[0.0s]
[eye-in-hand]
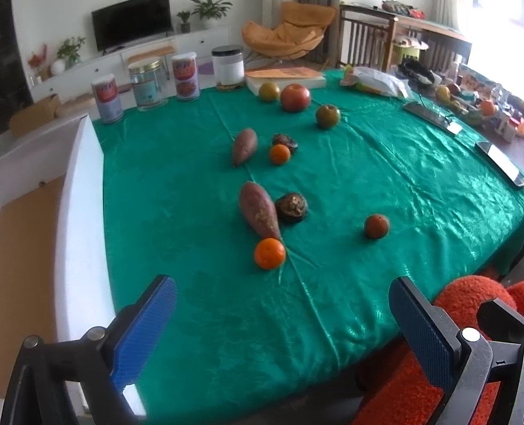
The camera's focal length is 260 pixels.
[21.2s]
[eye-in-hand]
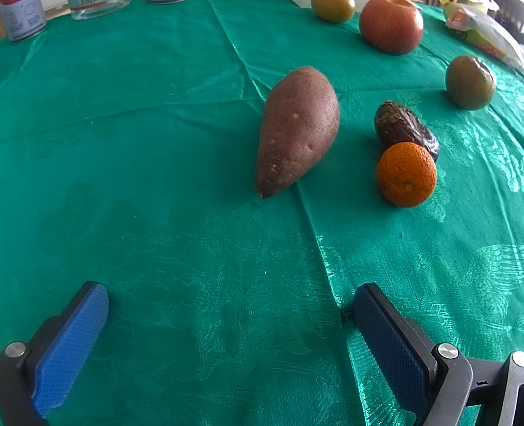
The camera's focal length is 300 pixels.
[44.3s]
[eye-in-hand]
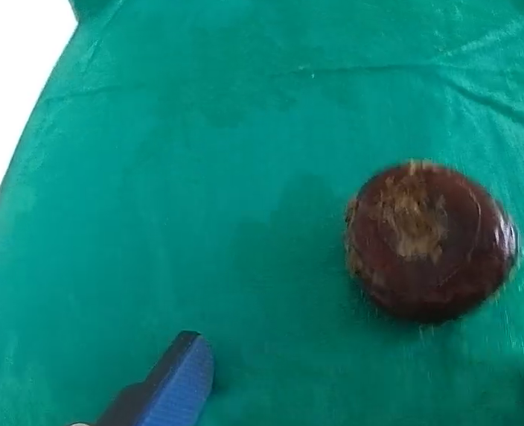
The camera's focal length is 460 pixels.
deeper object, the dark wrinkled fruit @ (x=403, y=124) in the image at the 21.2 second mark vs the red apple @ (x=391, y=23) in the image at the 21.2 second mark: The red apple
